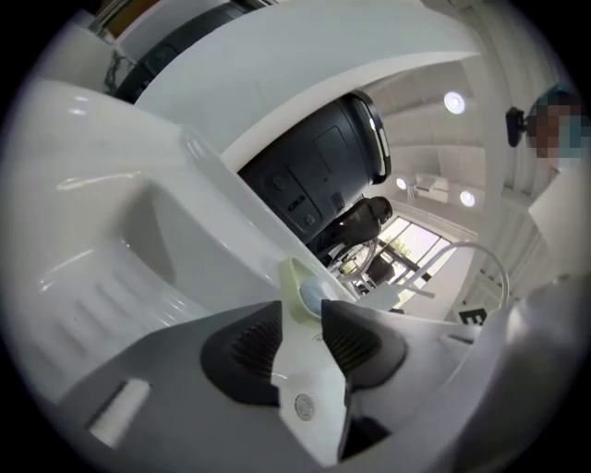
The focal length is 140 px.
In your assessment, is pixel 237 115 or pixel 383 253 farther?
pixel 383 253

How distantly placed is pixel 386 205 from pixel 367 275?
6.332 feet

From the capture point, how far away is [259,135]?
8.99 inches

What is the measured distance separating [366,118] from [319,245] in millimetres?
893

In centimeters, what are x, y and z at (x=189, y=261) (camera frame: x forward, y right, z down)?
(9.8, -9.0, 2.2)

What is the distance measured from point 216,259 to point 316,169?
0.50 meters

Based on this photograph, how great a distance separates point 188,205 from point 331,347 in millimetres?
158

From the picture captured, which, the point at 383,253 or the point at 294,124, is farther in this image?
the point at 383,253

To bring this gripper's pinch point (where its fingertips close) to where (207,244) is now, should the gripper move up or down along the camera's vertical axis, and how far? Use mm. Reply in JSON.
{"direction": "up", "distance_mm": 46}

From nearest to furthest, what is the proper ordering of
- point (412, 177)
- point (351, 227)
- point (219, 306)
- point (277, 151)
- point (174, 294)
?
point (174, 294) → point (219, 306) → point (277, 151) → point (351, 227) → point (412, 177)

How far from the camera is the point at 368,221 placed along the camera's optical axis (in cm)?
103.3

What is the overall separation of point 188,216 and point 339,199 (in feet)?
2.04

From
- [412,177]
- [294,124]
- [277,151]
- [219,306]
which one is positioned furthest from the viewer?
[412,177]

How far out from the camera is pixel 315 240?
1.11 metres

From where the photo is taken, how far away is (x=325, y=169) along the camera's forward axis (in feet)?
1.68

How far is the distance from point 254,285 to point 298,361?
0.19 meters

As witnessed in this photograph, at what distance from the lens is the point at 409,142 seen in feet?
11.52

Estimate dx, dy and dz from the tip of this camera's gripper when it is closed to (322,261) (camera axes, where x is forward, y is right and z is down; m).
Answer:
(1.052, 0.208, 0.169)

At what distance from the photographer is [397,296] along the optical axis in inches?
8.88

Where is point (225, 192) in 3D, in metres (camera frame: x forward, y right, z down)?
(0.162, -0.091, -0.055)

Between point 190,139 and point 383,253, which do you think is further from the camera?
point 383,253

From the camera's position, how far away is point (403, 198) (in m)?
5.13

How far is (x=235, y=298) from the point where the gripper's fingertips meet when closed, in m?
0.07

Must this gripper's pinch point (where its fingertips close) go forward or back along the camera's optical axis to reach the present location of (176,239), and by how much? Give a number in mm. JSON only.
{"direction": "back", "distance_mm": 19}

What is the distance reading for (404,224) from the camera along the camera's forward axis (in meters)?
4.98

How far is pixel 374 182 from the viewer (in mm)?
682

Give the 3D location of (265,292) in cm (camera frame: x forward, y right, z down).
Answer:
(13.1, -3.2, 5.6)
